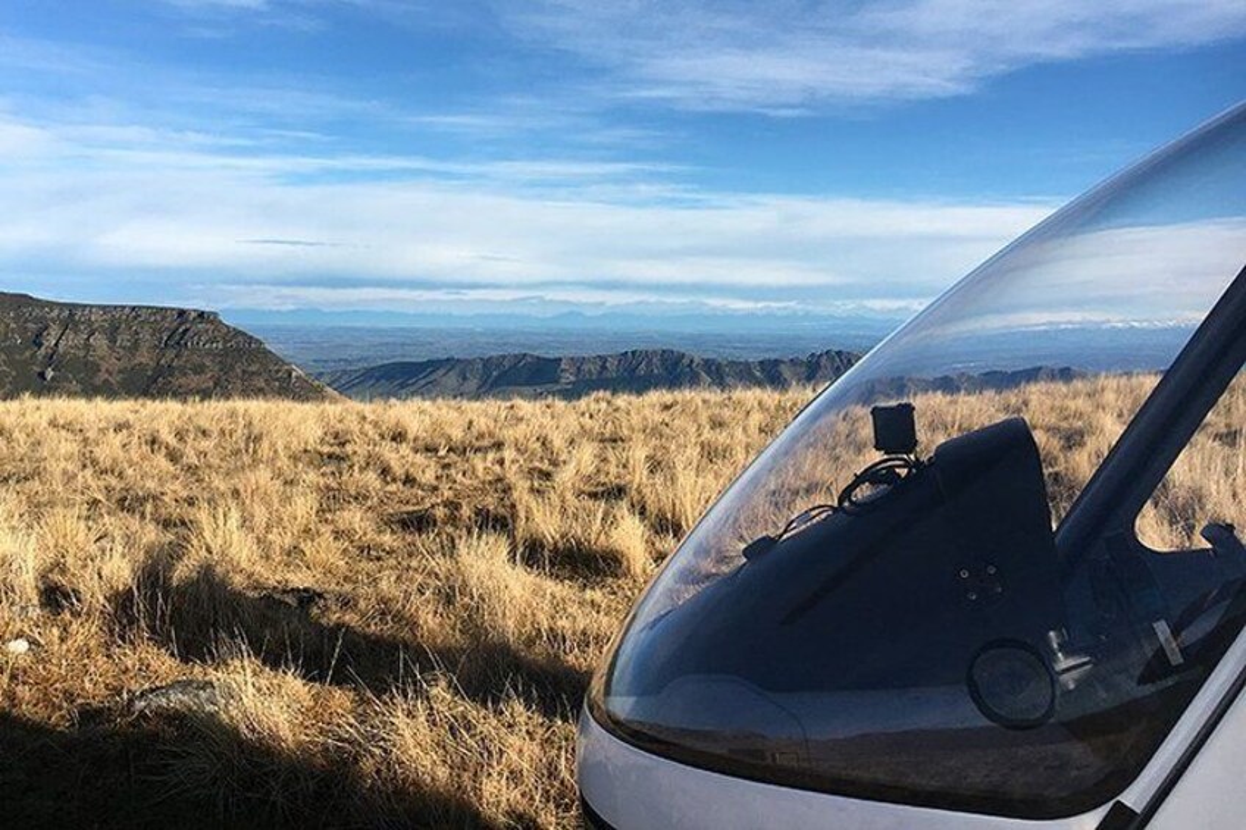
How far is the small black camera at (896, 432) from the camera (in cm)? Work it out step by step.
Endpoints: (894, 403), (893, 455)
Real size ≈ 8.3 cm
Size in pixels = √((894 − 893)² + (455 − 403)²) = 52 px
Focal length ≈ 1020 px
Depth = focal length × real size ÷ size in pixels = 1020 × 8.3 ÷ 52 = 162.8 cm
